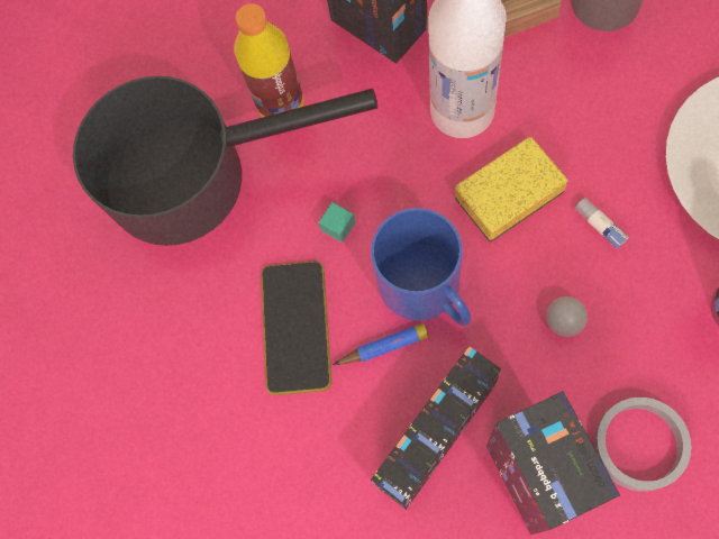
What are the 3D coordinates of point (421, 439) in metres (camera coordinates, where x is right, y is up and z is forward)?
(0.059, -0.162, 0.835)

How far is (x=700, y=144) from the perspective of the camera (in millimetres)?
993

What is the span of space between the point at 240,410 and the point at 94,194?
29.0 cm

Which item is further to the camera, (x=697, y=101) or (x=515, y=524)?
(x=697, y=101)

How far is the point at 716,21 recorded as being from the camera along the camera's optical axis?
3.441 feet

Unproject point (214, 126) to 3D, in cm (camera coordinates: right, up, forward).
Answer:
(-17.4, 17.1, 104.9)

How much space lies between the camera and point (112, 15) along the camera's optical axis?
44.31 inches

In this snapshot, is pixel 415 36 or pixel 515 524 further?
pixel 415 36

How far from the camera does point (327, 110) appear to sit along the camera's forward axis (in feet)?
3.040

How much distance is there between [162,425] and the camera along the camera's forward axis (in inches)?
37.54

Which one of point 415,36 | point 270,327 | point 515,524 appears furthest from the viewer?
point 415,36

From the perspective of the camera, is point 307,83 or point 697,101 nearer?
point 697,101

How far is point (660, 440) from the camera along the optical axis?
2.965ft

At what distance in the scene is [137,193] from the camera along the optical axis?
103.9cm

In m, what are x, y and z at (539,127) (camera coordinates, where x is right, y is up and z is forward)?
(0.210, 0.166, 1.025)

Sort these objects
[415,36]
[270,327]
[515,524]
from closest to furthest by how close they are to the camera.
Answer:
[515,524] → [270,327] → [415,36]

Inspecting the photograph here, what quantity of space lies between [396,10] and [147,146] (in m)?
0.337

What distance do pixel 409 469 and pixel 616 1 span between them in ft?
1.897

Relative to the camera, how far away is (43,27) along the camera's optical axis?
1.129 meters

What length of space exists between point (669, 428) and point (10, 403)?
2.329ft

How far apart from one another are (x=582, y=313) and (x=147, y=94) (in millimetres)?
544

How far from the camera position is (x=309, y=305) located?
973 millimetres

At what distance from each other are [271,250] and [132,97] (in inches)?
9.33
